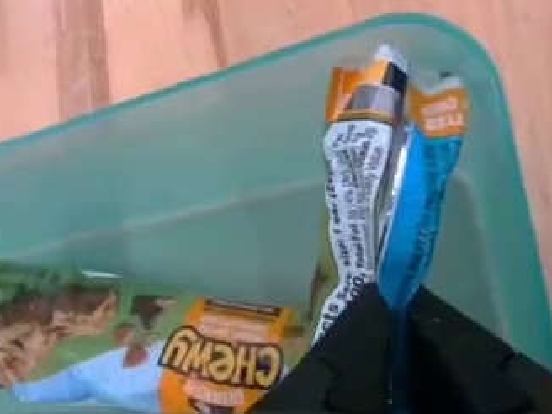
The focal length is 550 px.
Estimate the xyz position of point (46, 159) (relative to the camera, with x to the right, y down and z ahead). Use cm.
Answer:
(-8.6, -1.8, 21.8)

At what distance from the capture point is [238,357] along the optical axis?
0.152 m

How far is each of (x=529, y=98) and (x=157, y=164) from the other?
124 mm

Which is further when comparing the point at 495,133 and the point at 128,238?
the point at 128,238

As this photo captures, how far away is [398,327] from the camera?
95 millimetres

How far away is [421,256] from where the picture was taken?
0.099 meters

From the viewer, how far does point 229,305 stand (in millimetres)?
163

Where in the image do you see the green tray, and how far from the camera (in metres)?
(138,159), 0.200 metres

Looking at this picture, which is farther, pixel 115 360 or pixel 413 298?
pixel 115 360

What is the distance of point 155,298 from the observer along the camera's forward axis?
0.563ft

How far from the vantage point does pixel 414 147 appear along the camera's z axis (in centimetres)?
10.0

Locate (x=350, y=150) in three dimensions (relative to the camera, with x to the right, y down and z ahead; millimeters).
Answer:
(15, -11, 104)

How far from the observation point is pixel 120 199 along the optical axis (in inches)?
7.87

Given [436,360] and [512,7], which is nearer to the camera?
[436,360]

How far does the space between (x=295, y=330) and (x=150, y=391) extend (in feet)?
0.144

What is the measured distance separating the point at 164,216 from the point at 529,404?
15.0 centimetres

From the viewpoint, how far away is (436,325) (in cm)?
8.2

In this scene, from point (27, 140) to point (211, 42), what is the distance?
84 millimetres
